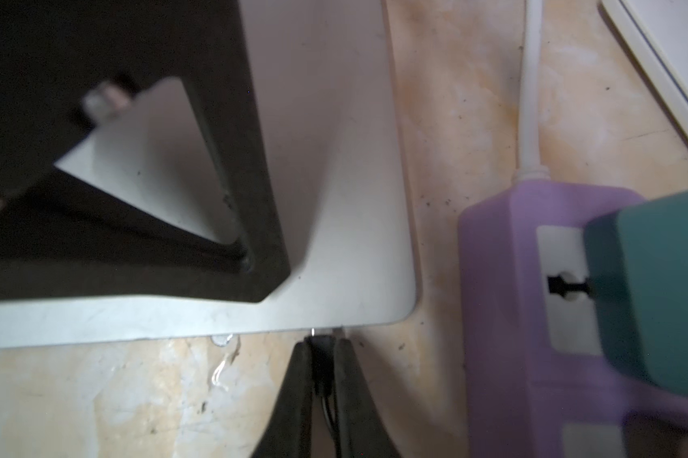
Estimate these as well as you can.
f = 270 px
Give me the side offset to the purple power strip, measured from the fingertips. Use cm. 5.6 to the right
